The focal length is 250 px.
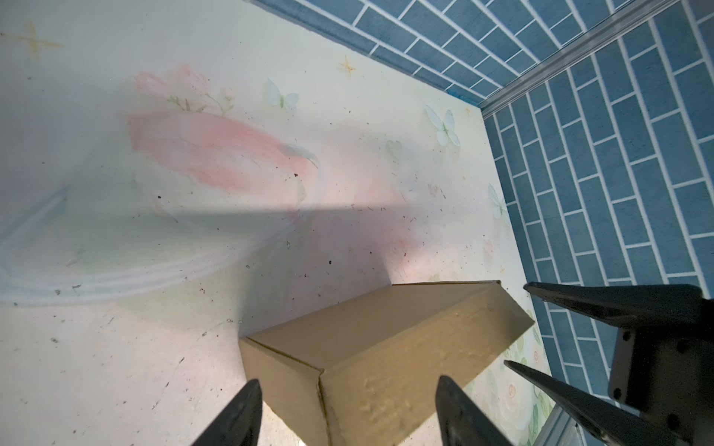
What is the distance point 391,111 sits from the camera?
1.430ft

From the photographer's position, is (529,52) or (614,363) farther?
(529,52)

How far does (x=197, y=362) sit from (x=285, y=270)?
10.6 cm

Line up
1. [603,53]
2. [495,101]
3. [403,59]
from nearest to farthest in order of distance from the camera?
[403,59] → [603,53] → [495,101]

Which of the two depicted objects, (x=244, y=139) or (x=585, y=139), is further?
(x=585, y=139)

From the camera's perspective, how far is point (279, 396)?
0.163 m

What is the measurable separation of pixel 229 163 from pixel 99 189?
3.99 inches

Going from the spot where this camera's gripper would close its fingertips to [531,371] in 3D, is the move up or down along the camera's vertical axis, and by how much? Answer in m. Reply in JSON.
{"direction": "down", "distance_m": 0.032}

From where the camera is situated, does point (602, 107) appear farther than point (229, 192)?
Yes

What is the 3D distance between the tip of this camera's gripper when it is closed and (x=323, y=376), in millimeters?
27

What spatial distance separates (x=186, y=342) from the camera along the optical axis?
0.207 metres

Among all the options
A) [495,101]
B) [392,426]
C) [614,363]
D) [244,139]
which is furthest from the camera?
[495,101]

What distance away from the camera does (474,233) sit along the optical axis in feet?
1.712

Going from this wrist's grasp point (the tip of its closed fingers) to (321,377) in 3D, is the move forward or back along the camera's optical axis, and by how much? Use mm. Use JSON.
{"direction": "forward", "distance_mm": 23}

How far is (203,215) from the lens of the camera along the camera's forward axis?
233 millimetres

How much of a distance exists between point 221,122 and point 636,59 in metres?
0.781

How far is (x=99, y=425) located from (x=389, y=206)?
1.178 ft

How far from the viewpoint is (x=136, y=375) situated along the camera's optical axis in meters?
0.186

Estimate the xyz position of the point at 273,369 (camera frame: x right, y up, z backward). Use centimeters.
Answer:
(-4.8, -7.6, -16.3)

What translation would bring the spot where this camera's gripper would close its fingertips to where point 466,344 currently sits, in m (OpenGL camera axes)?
(0.080, -0.012, -0.073)

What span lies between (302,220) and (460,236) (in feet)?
1.102

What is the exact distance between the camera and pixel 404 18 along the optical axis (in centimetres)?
41.0

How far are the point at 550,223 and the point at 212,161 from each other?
0.757m

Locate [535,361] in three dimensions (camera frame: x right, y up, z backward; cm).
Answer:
(43.4, -25.3, -57.4)

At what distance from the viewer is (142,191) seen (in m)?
0.210

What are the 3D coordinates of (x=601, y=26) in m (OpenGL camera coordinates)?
(0.520, 0.417, -0.517)

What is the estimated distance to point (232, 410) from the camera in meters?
0.077
